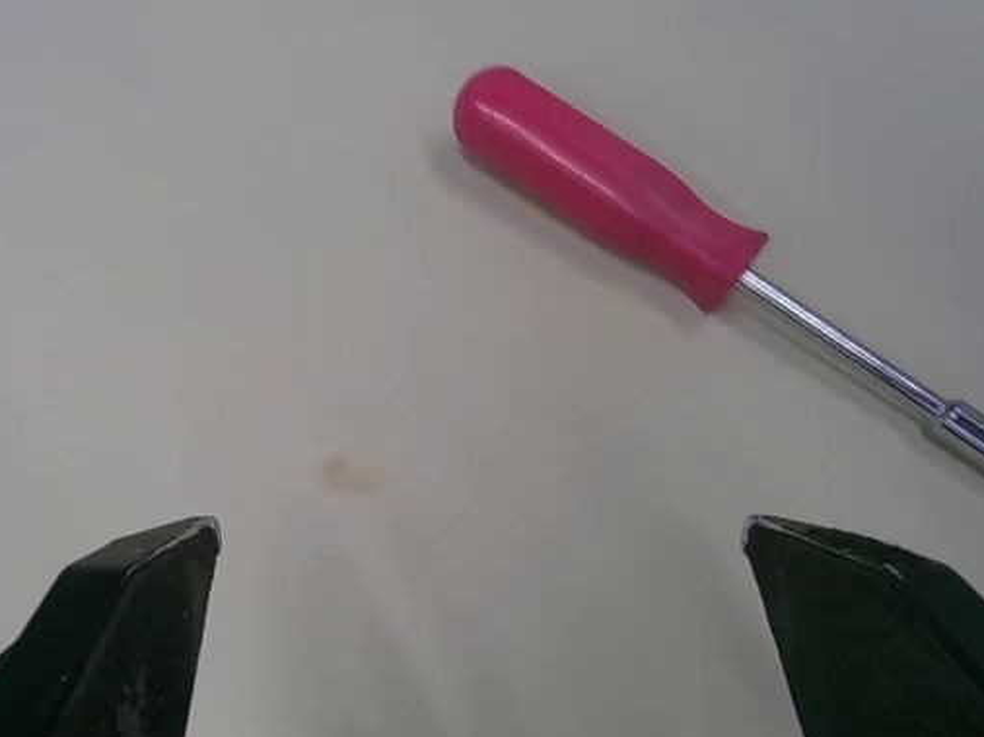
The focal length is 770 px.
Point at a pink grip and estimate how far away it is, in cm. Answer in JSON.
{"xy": [514, 125], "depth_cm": 19.2}
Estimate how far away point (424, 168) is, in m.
0.217
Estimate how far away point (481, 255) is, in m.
0.207
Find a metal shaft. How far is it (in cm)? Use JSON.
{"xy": [953, 422], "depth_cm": 17.8}
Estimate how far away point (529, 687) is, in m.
0.167
